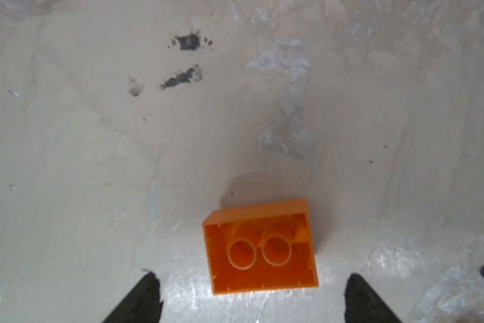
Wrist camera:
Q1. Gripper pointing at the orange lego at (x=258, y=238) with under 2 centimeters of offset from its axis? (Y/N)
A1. Y.

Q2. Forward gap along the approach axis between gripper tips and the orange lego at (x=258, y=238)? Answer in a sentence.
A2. In the gripper's forward direction, the gap from the tips to the orange lego at (x=258, y=238) measures 1.4 inches.

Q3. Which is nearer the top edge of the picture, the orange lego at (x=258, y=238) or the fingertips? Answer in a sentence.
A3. The orange lego at (x=258, y=238) is closer to the top edge than the fingertips.

